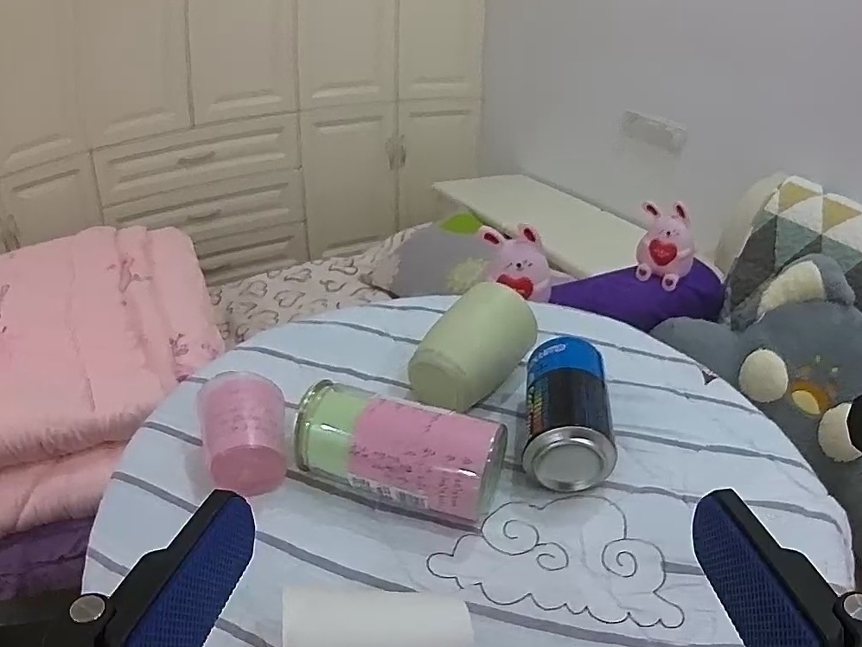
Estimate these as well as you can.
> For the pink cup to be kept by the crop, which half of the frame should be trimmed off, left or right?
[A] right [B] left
A
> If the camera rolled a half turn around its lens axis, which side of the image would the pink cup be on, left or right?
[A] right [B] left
A
